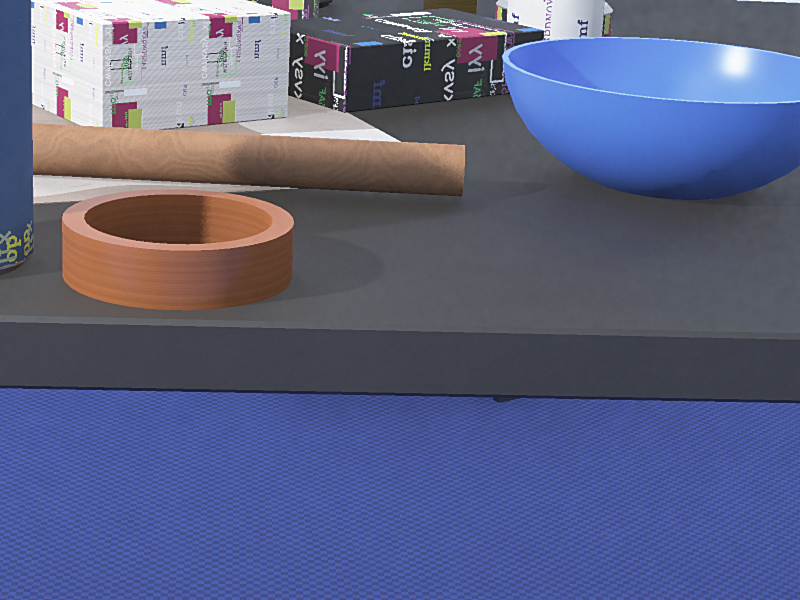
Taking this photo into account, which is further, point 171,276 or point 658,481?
point 658,481

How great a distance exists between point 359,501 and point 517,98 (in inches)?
58.61

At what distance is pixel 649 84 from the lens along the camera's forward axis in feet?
3.27

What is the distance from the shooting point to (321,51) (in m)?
1.06

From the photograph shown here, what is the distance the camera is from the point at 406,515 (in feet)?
7.55

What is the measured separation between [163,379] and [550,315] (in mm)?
154

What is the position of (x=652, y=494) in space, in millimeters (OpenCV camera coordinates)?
(340, 262, 2407)

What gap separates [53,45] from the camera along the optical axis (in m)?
0.99

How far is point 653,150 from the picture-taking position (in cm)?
84.9

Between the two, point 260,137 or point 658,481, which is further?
point 658,481

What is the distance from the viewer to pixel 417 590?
2102 mm

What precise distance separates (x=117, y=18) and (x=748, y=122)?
0.34m

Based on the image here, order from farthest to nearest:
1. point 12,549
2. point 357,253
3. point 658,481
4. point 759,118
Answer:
point 658,481, point 12,549, point 759,118, point 357,253

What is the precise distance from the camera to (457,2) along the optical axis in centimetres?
134.8

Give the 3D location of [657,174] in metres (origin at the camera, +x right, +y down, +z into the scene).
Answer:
(0.125, -0.061, 0.864)

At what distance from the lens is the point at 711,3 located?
158.3 centimetres

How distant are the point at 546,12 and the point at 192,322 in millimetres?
571

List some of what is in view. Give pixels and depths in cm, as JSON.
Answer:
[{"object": "bowl", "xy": [655, 128], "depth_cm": 84.0}]
